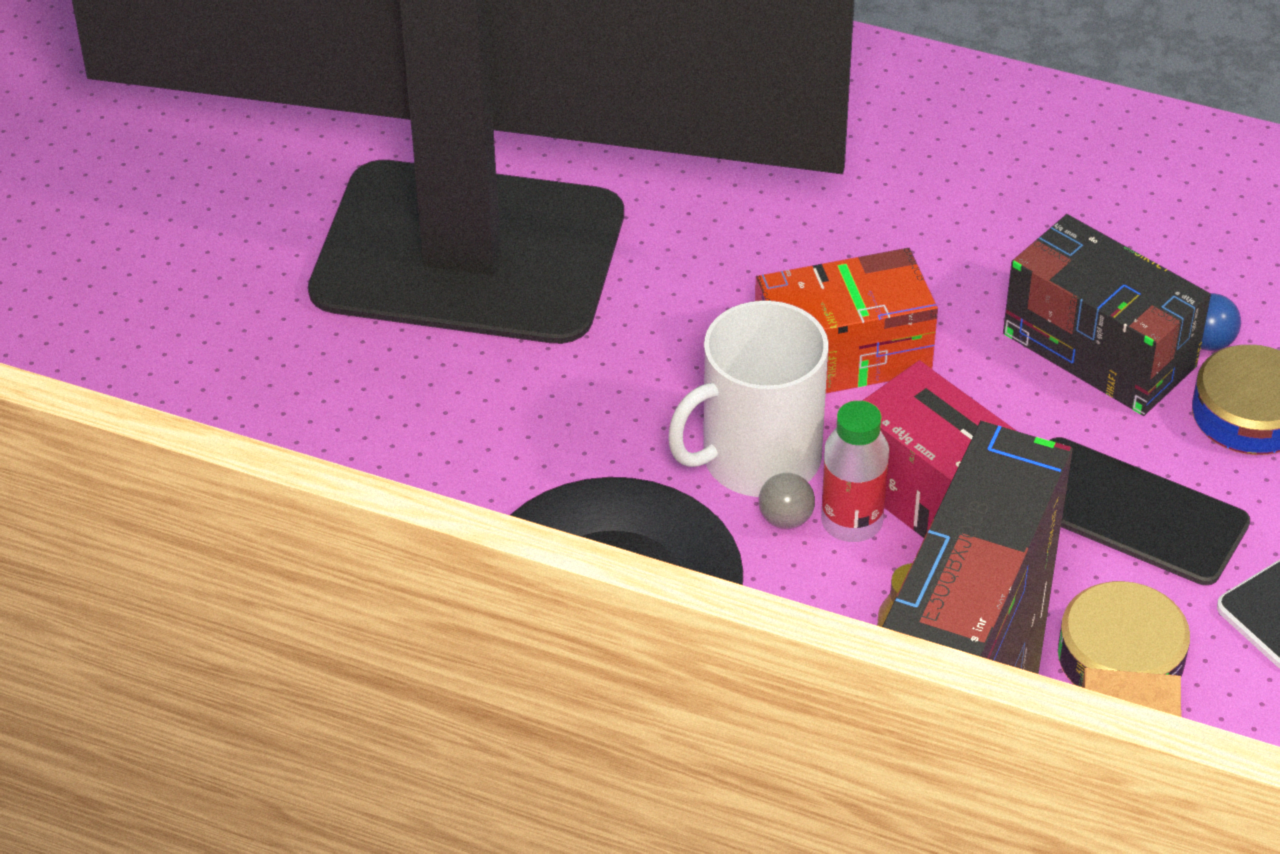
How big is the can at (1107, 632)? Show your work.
Physical span ≈ 8.7 cm
Endpoints: (1059, 638), (1188, 624)
Apparent span = √((1188 − 1059)² + (638 − 624)²) = 130 px
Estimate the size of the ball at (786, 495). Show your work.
Physical span ≈ 3.9 cm
Endpoints: (786, 472), (786, 528)
Apparent span = 528 − 472 = 56 px
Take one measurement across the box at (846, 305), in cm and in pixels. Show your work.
Physical span ≈ 9.4 cm
Endpoints: (838, 260), (861, 386)
Apparent span = √((861 − 838)² + (386 − 260)²) = 128 px
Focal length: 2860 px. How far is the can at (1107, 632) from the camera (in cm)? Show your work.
Distance from the camera = focal length × physical span ÷ apparent span = 2860 × 8.7 ÷ 130 = 191.4 cm
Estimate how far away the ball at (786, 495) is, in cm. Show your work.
Distance from the camera = focal length × physical span ÷ apparent span = 2860 × 3.9 ÷ 56 = 199.2 cm
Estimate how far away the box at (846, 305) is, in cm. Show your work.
Distance from the camera = focal length × physical span ÷ apparent span = 2860 × 9.4 ÷ 128 = 210.0 cm
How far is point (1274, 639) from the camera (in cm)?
192.2
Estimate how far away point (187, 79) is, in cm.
211.8
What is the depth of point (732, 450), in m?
1.999
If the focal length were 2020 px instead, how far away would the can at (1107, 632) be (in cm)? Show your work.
Distance from the camera = focal length × physical span ÷ apparent span = 2020 × 8.7 ÷ 130 = 135.2 cm
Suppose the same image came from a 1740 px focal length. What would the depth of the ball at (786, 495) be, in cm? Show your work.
Distance from the camera = focal length × physical span ÷ apparent span = 1740 × 3.9 ÷ 56 = 121.2 cm
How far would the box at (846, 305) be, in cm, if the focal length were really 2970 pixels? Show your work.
Distance from the camera = focal length × physical span ÷ apparent span = 2970 × 9.4 ÷ 128 = 218.1 cm
